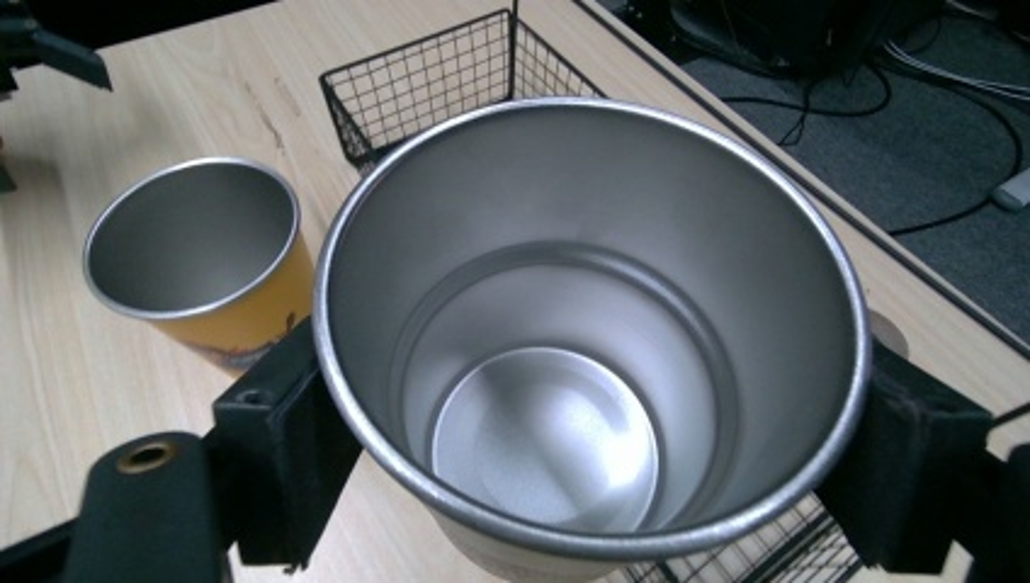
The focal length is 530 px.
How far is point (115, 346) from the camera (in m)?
0.31
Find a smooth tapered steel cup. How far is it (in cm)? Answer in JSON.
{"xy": [591, 341], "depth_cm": 13.8}
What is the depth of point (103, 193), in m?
0.38
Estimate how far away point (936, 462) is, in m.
0.06
